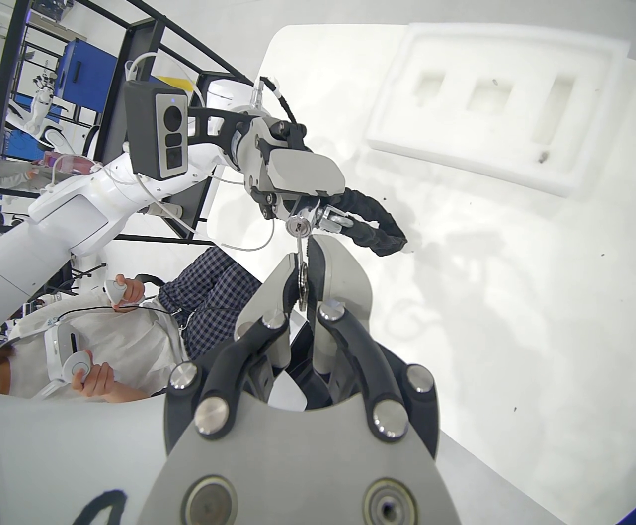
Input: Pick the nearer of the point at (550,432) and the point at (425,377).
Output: point at (425,377)
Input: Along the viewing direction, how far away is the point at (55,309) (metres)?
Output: 0.650
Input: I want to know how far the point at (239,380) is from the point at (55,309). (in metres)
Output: 0.942
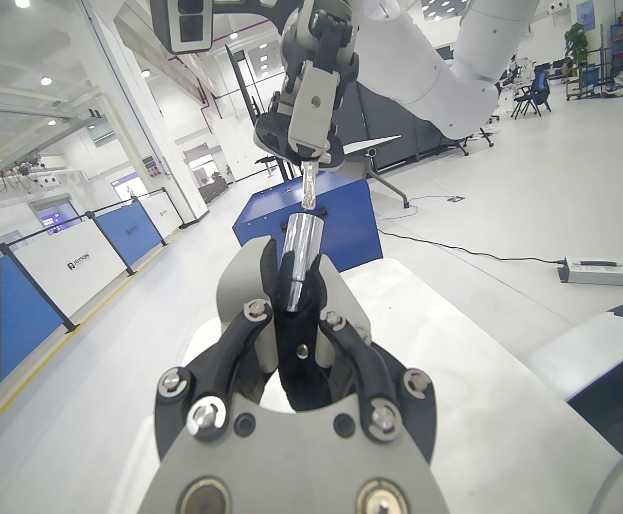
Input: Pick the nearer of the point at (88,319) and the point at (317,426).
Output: point at (317,426)
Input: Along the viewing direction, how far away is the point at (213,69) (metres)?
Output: 5.919
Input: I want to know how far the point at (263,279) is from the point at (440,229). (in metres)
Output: 2.197
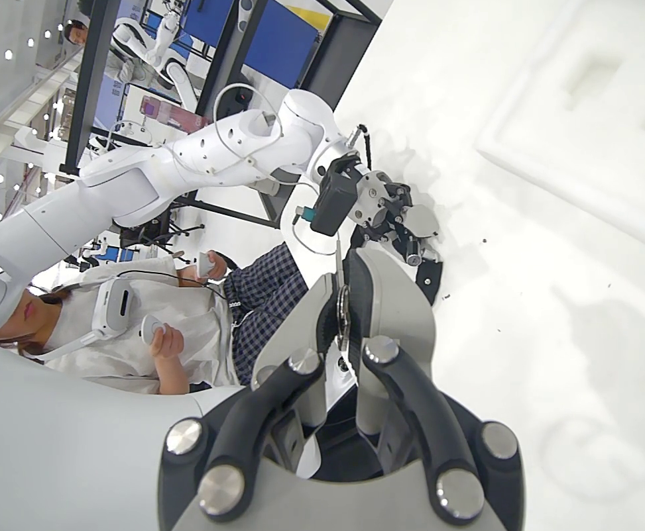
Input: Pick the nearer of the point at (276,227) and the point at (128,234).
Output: point at (276,227)
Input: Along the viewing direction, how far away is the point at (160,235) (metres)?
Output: 3.213
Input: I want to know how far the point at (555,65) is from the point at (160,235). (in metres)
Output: 3.434
